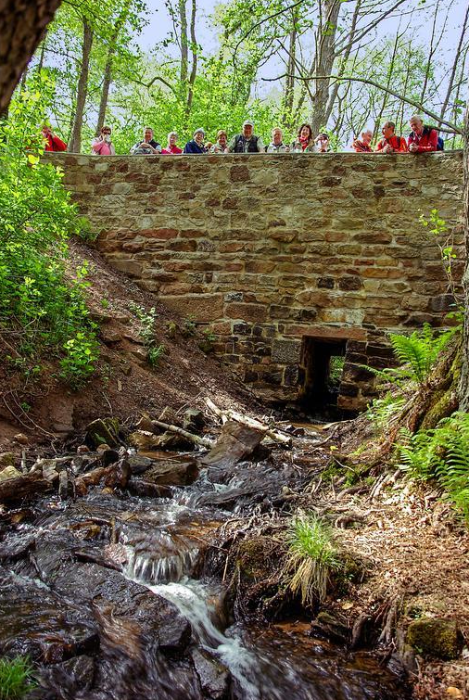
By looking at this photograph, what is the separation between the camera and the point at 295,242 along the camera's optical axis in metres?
7.79

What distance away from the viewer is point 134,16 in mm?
10785

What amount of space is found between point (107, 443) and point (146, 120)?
15566mm

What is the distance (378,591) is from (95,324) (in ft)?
13.8

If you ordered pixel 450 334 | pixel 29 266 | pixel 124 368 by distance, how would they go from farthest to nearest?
pixel 124 368, pixel 29 266, pixel 450 334

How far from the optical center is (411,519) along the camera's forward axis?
333 centimetres

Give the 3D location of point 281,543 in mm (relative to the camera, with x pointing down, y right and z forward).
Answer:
(1221, 295, 3129)

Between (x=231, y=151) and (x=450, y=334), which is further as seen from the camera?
(x=231, y=151)

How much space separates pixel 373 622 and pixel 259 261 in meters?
6.07

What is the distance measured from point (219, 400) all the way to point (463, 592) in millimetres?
4738

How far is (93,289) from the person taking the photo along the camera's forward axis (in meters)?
7.34

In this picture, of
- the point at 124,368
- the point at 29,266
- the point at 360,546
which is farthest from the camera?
the point at 124,368

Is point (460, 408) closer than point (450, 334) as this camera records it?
Yes

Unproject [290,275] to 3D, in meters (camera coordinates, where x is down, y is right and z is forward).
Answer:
(-1.17, 0.89, 7.82)

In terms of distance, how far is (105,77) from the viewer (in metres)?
15.4

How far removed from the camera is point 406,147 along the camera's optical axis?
27.7 ft

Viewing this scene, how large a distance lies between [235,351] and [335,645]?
5693 millimetres

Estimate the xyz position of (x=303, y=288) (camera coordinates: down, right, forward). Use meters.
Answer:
(-0.96, 1.08, 7.75)

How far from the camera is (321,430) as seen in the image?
23.0 feet

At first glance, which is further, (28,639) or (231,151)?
(231,151)

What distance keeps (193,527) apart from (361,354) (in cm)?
455

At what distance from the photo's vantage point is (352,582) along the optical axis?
282 cm

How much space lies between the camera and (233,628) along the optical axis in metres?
2.78
